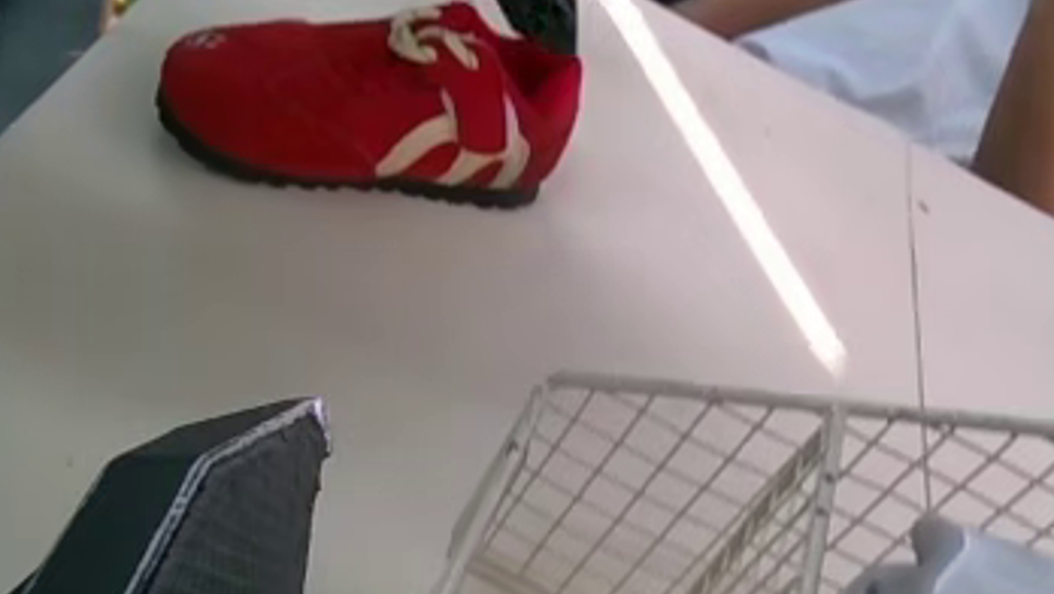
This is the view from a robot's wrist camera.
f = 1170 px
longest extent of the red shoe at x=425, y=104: 16 centimeters
